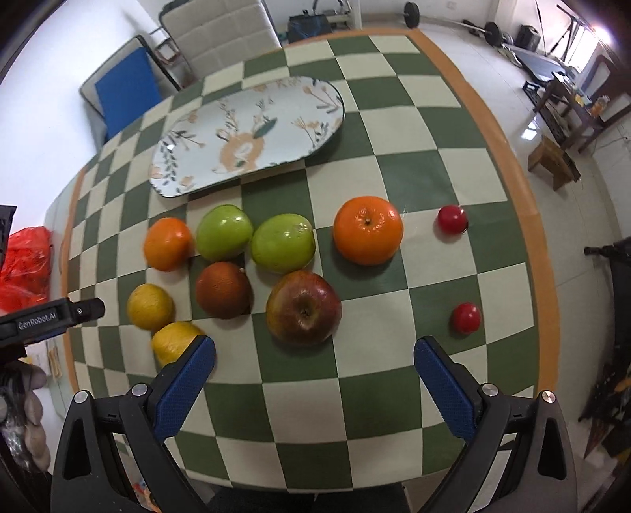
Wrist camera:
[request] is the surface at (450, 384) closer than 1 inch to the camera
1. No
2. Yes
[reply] 1
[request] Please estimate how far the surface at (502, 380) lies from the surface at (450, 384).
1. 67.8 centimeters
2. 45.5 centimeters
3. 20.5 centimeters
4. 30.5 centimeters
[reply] 3
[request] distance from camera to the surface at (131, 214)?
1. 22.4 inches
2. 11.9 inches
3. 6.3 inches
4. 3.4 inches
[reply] 2
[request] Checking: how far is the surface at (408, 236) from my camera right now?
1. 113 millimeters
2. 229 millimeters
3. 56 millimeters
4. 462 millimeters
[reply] 2
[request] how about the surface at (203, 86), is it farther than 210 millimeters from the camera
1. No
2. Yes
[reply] 2
